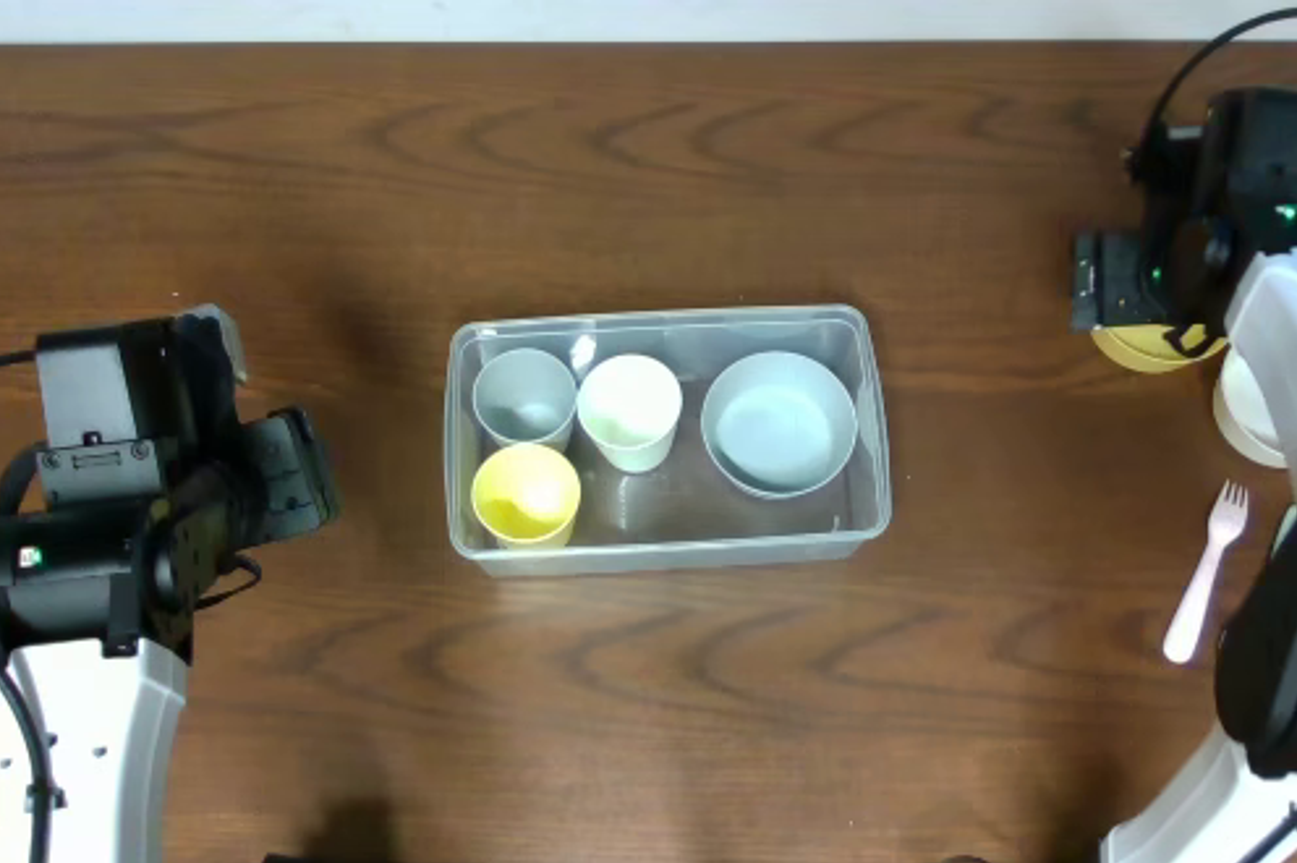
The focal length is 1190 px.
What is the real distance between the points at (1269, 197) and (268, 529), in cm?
58.8
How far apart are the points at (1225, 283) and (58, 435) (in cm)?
57.9
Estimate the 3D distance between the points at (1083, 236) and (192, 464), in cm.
60.1
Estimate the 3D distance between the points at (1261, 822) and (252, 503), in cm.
51.4
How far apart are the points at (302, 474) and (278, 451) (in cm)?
1.7
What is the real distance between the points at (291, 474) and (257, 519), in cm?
2.9
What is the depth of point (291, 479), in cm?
63.4
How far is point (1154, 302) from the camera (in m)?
0.793
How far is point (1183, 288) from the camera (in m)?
0.729
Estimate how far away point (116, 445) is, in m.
0.507
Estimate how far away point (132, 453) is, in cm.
50.8
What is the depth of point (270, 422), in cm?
62.8
